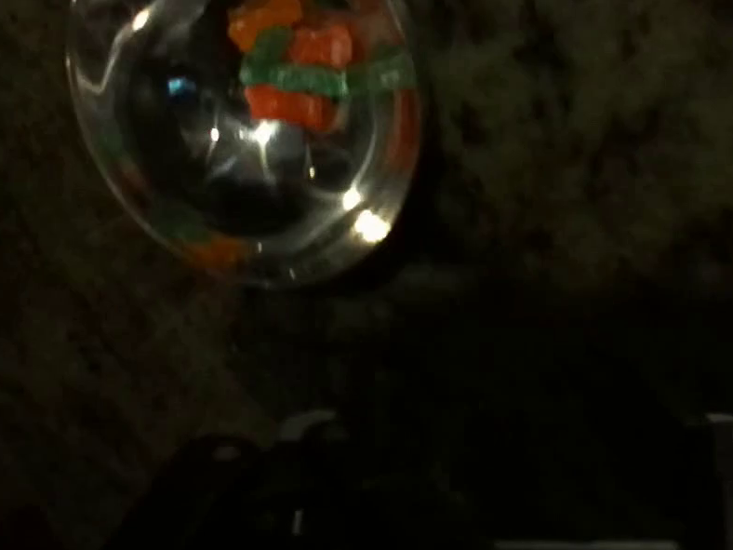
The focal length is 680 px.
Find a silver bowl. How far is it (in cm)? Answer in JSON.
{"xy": [267, 197], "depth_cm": 26.8}
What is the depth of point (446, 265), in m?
0.27
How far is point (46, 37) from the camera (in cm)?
28.6
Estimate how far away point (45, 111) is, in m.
0.31
